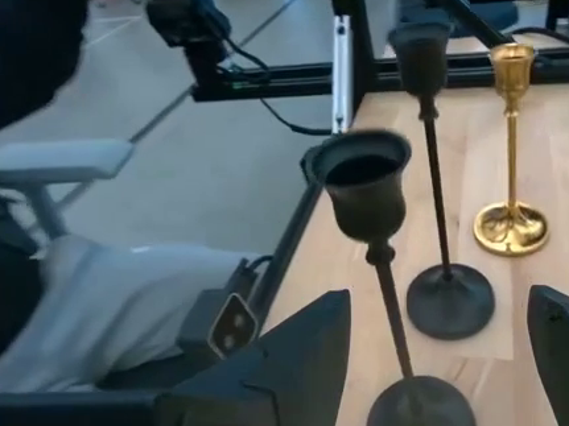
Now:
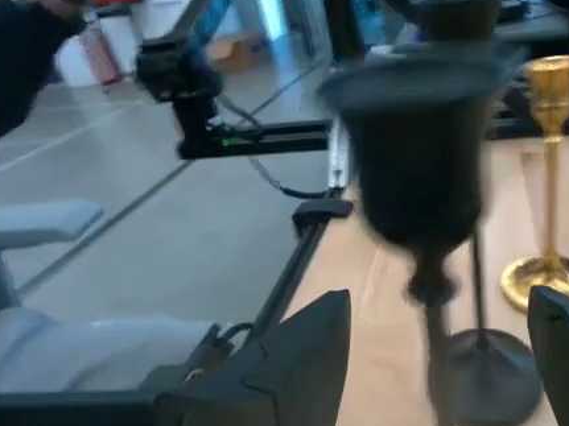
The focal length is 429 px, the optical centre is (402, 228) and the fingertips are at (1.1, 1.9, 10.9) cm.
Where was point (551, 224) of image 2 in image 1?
[511, 182]
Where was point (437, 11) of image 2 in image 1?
[400, 50]
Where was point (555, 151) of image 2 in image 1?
[514, 123]
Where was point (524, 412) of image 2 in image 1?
[478, 325]
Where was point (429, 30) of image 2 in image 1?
[400, 66]
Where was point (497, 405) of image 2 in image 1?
[458, 321]
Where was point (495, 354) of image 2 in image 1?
[457, 284]
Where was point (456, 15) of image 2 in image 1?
[413, 55]
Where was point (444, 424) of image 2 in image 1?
[399, 335]
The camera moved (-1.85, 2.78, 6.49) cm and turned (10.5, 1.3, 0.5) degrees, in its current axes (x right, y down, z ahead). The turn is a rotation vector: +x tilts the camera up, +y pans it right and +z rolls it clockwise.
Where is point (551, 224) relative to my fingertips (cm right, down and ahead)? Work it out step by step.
Same point in image 1: (511, 182)
Lens distortion: small
With the camera's turn undone = (511, 182) rotated by (-10.5, -1.3, -0.5) degrees = (500, 260)
Shift in x = 500 - 551 = -51 px
Pixels from centre = 500 - 402 = 98 px
Depth = (focal length × move right - pixels from centre × move ahead) / shift = (429 × (-1.85) - 98 × 6.49) / (-51) = (-793.65 - 636.02) / (-51) = -1429.67 / (-51) = 28.0 cm
Right of the camera = (x - centre x) × depth / focal length = (551 - 402) × 28.0 / 429 = 9.7 cm
Down from the camera = (y - centre y) × depth / focal length = (224 - 228) × 28.0 / 429 = -0.3 cm
Offset = (right, down, depth) - fingertips = (9.7, -0.3, 28.0) - (1.1, 1.9, 10.9) = (8.6, -2.2, 17.1) cm
Is that point where the fingertips would close? no
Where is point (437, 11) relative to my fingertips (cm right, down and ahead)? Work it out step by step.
Same point in image 1: (400, 50)
Lens distortion: small
With the camera's turn undone = (400, 50) rotated by (-10.5, -1.3, -0.5) degrees = (389, 137)
Shift in y = 137 - 11 = 126 px
Pixels from centre = 137 - 228 = -91 px
Depth = (focal length × move down - pixels from centre × move ahead) / shift = (429 × 2.78 - (-91) × 6.49) / 126 = (1192.62 - (-590.59)) / 126 = 1783.21 / 126 = 14.2 cm
Right of the camera = (x - centre x) × depth / focal length = (437 - 402) × 14.2 / 429 = 1.2 cm
Down from the camera = (y - centre y) × depth / focal length = (11 - 228) × 14.2 / 429 = -7.2 cm
Offset = (right, down, depth) - fingertips = (1.2, -7.2, 14.2) - (1.1, 1.9, 10.9) = (0.1, -9.1, 3.3) cm
Is that point where the fingertips would close? no
